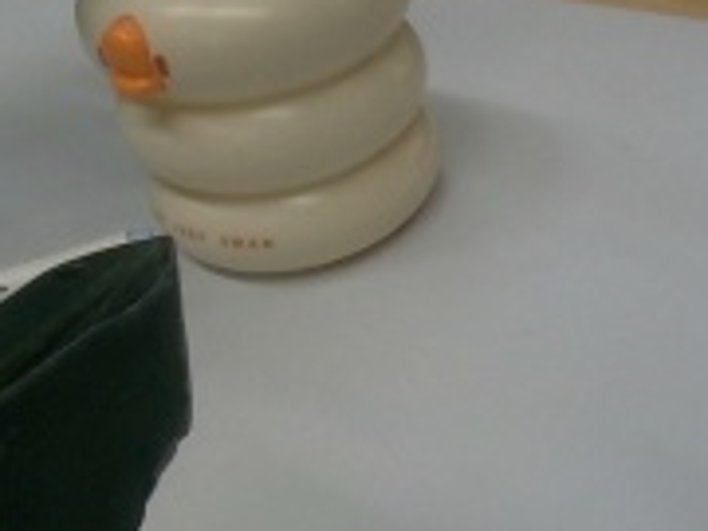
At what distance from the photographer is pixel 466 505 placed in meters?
0.211

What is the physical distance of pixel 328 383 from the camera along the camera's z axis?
0.833 feet

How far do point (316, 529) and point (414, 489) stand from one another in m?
0.025

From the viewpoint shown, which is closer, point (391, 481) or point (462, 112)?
point (391, 481)

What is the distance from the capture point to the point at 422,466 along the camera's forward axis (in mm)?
223

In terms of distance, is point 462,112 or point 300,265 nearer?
point 300,265

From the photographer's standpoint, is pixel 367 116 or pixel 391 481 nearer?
pixel 391 481

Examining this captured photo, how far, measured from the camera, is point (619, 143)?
1.047ft

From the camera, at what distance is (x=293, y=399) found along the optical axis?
25.3 centimetres

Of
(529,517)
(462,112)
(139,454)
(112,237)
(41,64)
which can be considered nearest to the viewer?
(139,454)

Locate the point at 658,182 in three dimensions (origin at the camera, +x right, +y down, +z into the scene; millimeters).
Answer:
(110, -30, 295)

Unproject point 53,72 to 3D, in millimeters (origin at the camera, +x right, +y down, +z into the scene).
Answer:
(-151, -100, 470)

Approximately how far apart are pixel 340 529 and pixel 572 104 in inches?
8.26

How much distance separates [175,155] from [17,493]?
20.8 cm

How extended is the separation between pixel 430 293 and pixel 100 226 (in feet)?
0.455

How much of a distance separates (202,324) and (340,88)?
88mm

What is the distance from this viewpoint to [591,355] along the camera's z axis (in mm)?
239

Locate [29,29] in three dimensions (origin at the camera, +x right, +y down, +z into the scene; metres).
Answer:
(-0.183, -0.137, 0.529)

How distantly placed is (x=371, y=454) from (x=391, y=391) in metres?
0.022

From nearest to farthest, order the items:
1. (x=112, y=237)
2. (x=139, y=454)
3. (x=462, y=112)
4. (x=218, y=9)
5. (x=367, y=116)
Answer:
(x=139, y=454), (x=218, y=9), (x=367, y=116), (x=112, y=237), (x=462, y=112)

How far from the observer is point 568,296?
0.260 meters

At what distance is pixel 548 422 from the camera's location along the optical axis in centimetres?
22.5

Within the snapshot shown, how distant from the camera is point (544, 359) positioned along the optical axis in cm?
24.2
